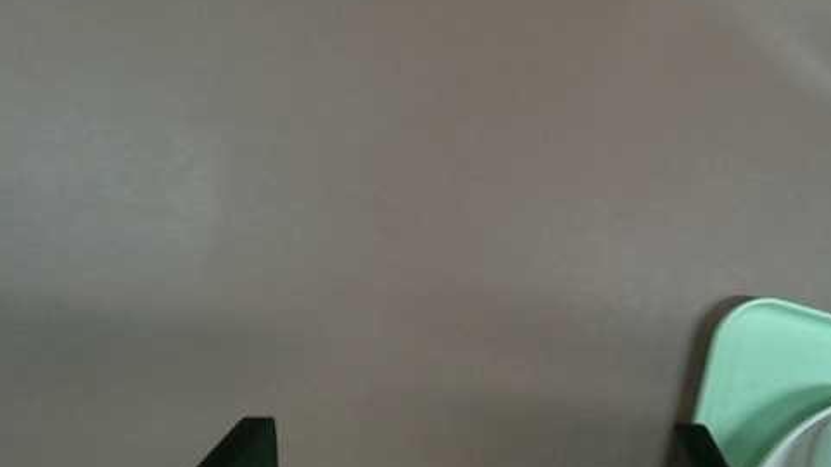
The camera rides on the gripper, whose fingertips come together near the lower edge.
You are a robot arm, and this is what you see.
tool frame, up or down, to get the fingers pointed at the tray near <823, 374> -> Down.
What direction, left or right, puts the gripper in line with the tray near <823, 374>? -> Right.
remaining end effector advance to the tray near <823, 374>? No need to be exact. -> Around 23 centimeters.
